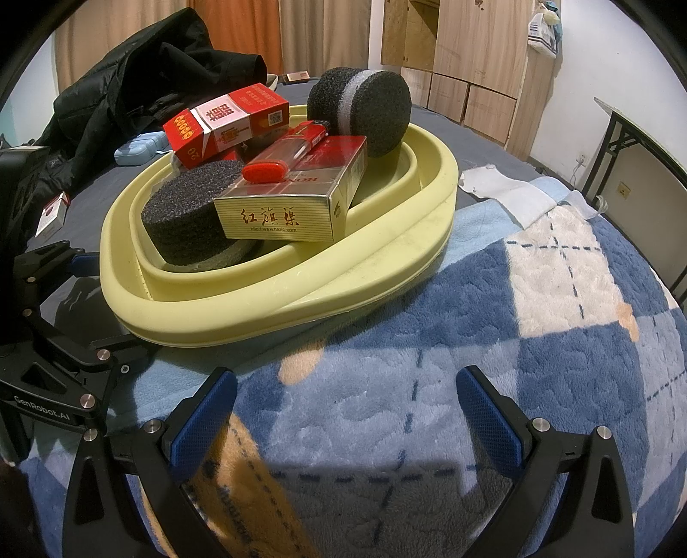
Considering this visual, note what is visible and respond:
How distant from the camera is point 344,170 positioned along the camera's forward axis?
0.404 feet

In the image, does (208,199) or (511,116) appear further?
(511,116)

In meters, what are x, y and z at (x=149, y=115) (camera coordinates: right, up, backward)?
(-0.361, 0.329, -0.312)

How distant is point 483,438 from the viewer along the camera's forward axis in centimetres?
8.6

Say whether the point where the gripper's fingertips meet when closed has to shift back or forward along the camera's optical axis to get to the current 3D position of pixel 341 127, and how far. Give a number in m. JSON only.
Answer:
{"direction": "forward", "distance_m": 0.031}

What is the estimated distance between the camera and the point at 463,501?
82mm

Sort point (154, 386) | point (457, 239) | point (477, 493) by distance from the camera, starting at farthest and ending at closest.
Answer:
point (457, 239)
point (154, 386)
point (477, 493)

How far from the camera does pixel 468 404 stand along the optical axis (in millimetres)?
102

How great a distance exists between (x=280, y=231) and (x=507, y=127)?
1.722 meters

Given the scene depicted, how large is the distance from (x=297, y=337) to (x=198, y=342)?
0.050 meters

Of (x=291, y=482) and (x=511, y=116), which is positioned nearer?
(x=291, y=482)

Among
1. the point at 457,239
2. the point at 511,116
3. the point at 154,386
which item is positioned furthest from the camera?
the point at 511,116

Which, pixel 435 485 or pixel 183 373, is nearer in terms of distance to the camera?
pixel 435 485

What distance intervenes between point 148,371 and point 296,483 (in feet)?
0.316

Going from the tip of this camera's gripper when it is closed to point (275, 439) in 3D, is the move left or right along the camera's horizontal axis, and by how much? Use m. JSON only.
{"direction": "left", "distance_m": 0.031}

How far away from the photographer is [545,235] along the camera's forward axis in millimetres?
202

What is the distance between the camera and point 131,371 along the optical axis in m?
0.110

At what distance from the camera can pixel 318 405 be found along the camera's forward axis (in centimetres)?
11.2

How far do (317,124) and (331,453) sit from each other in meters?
0.195

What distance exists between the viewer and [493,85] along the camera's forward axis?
1073 mm

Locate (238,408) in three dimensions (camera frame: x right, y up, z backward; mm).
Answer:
(-49, -52, -109)

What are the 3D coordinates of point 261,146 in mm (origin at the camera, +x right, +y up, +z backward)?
(-65, 115, -180)

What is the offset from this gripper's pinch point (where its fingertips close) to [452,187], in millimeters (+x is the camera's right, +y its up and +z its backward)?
(63, 100, -14)

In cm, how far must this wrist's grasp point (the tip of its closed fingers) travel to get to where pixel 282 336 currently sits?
3.6

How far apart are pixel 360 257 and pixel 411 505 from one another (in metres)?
0.110

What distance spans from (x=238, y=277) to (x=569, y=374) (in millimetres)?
196

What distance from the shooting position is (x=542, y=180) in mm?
249
